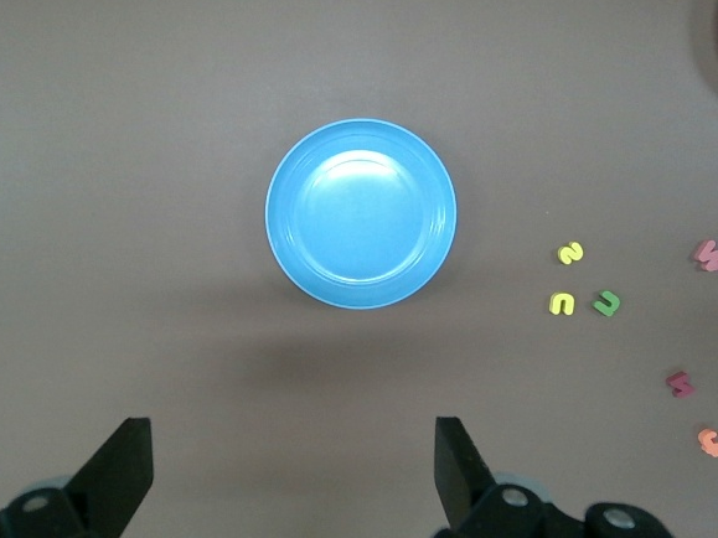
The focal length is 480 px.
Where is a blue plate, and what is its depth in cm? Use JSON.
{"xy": [361, 200], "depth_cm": 51.1}
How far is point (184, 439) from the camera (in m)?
0.55
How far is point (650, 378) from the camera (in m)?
0.54
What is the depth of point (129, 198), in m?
0.52
